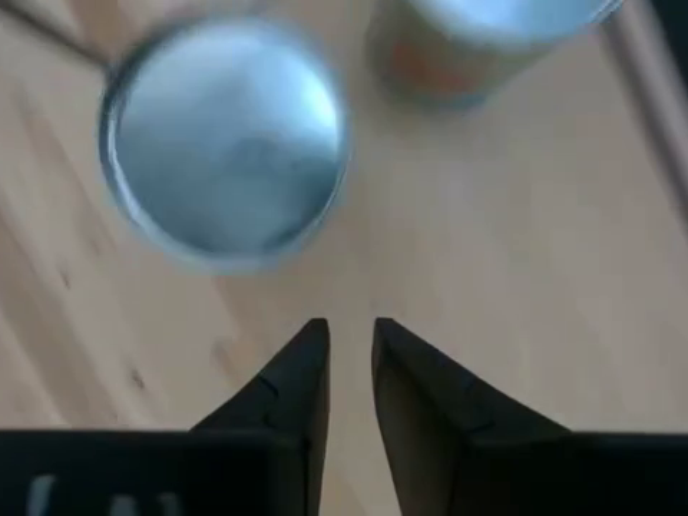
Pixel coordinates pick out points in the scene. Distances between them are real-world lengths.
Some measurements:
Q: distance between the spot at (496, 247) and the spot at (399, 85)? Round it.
Between the spot at (496, 247) and the spot at (399, 85), the distance is 8 centimetres.

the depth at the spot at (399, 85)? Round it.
The distance from the camera to the spot at (399, 85) is 20 centimetres.

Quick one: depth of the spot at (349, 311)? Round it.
The photo places the spot at (349, 311) at a depth of 22 centimetres.

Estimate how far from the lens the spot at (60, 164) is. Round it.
In this image, the depth of the spot at (60, 164) is roughly 26 centimetres.

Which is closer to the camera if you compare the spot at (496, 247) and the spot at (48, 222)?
Of the spot at (496, 247) and the spot at (48, 222), the one in front from the camera's view is the spot at (496, 247).

